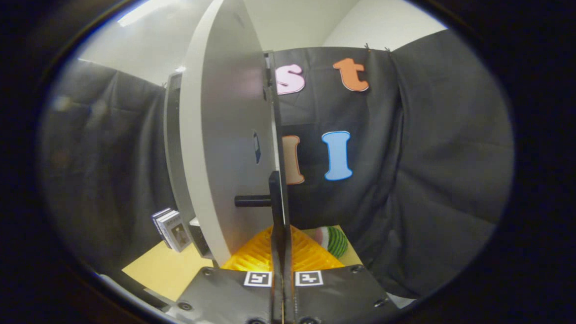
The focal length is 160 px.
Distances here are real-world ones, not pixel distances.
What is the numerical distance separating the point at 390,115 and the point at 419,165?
35.1 cm

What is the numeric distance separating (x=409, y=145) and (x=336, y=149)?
0.439m

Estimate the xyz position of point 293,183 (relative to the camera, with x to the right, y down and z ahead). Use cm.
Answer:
(3.4, 14.6, 94.0)

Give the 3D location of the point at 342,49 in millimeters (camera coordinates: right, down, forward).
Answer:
(341, -796, 718)

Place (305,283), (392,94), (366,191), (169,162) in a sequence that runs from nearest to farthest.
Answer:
(305,283)
(169,162)
(392,94)
(366,191)

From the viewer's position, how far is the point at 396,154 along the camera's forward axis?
0.786 meters

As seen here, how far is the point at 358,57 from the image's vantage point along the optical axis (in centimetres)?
71.2

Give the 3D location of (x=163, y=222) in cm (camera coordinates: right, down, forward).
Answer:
(-59.9, 33.3, 55.5)

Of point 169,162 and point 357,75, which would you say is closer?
point 169,162

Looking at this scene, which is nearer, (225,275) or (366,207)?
(225,275)

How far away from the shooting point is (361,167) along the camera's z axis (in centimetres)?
85.4

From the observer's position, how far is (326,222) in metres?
0.971

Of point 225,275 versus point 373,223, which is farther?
point 373,223

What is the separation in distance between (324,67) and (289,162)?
681mm

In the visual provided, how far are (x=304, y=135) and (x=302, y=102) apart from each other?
0.690 ft

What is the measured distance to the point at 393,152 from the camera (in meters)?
0.795

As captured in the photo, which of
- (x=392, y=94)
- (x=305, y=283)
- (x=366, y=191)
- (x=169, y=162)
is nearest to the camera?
(x=305, y=283)

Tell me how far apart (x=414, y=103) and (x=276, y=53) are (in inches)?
34.77

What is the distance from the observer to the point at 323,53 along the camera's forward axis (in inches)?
29.43

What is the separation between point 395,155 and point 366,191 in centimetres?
30.6

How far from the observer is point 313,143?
87.4 cm

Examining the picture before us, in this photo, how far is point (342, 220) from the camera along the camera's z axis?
953 mm

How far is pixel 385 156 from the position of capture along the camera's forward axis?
0.808 metres
